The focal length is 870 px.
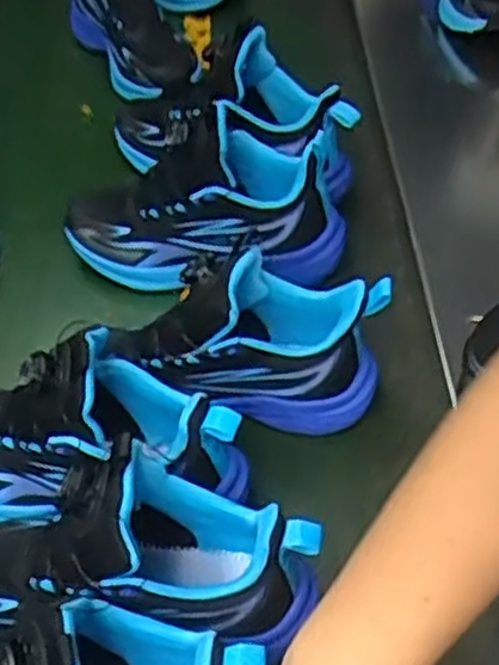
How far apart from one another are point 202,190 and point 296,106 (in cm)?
14.4

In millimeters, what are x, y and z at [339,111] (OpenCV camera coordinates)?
(70, -168, 686)

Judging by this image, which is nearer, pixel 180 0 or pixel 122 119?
pixel 122 119

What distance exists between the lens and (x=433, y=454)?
305mm

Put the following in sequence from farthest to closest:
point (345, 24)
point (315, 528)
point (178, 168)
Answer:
point (345, 24)
point (178, 168)
point (315, 528)

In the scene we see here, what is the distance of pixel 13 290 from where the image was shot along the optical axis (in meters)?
0.724

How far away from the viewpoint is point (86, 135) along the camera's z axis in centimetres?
88.6

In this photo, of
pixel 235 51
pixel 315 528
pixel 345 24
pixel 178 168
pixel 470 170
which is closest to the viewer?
pixel 315 528

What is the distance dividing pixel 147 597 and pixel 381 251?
39.8 cm

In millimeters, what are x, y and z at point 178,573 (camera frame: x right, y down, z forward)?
(-45, 153, 539)

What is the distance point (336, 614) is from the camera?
0.306m

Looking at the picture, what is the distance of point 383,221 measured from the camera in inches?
29.76

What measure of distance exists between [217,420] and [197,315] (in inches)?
3.13

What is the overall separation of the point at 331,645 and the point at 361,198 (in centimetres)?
51.2

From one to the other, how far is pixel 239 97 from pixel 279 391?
0.252 m

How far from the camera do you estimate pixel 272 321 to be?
613mm

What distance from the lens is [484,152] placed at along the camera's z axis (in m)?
1.463

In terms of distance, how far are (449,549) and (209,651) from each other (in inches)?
6.28

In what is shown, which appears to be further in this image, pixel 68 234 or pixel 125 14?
pixel 125 14

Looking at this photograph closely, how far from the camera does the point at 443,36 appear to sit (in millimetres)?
885

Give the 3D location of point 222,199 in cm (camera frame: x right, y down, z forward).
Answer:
(-1.9, -9.4, 63.9)

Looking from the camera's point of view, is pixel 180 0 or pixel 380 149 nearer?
pixel 380 149

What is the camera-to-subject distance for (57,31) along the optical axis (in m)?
1.063
